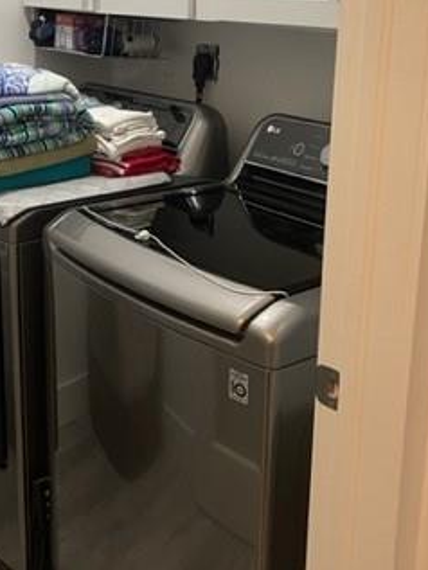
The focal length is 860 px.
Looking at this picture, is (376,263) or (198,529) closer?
(376,263)

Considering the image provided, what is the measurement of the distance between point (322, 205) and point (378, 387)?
0.85 m

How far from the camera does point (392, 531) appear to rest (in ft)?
3.70

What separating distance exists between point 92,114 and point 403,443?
1.33m

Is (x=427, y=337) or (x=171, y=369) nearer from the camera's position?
(x=427, y=337)

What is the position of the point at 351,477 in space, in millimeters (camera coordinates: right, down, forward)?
(172, 241, 1146)

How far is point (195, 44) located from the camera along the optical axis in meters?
2.32

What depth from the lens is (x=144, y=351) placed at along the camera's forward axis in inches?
60.4

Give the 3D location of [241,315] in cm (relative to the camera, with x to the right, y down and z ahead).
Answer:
(4, 5, 134)

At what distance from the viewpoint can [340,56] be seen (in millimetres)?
1000

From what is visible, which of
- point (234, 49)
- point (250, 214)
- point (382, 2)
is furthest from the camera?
point (234, 49)

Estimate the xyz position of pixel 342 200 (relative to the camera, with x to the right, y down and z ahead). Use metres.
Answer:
(0.15, -0.10, 1.05)

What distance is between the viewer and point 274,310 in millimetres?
1336

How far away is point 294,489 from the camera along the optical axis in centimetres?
141

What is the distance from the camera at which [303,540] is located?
4.81ft

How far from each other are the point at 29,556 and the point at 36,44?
1.41 meters

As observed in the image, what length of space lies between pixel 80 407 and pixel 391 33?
109 cm

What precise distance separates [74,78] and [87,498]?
4.47ft

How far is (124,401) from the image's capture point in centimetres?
162

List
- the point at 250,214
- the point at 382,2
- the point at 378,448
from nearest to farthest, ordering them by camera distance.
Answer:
the point at 382,2, the point at 378,448, the point at 250,214

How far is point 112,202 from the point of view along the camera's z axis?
74.1 inches

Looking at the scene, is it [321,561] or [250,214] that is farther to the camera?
[250,214]

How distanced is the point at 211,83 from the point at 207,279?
3.35ft
